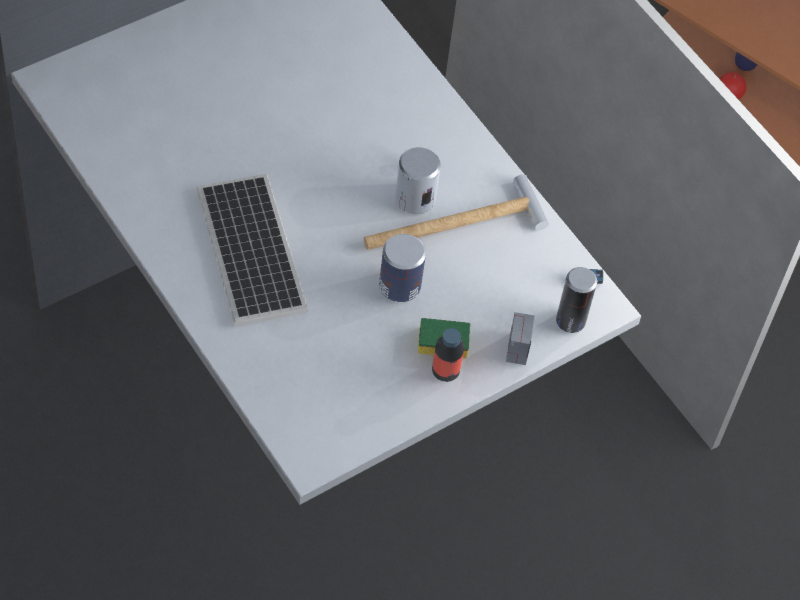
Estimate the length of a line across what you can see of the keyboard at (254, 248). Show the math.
Actual size ≈ 12.9 cm
Edges: (216, 259), (286, 240)
Size in pixels = √((286 − 216)² + (259 − 240)²) = 73 px
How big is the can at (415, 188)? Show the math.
Actual size ≈ 12.2 cm
Edges: (412, 213), (422, 147)
Size in pixels = √((422 − 412)² + (213 − 147)²) = 67 px
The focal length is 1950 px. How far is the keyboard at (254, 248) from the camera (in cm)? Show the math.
Depth = focal length × actual size / size in pixels = 1950 × 12.9 / 73 = 344.6 cm
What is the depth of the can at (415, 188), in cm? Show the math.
Depth = focal length × actual size / size in pixels = 1950 × 12.2 / 67 = 355.1 cm
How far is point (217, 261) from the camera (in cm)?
341.9
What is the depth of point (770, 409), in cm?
428.4
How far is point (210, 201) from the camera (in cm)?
348.3
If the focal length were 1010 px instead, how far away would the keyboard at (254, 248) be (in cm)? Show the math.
Depth = focal length × actual size / size in pixels = 1010 × 12.9 / 73 = 178.5 cm
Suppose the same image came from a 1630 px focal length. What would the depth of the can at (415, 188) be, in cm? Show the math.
Depth = focal length × actual size / size in pixels = 1630 × 12.2 / 67 = 296.8 cm
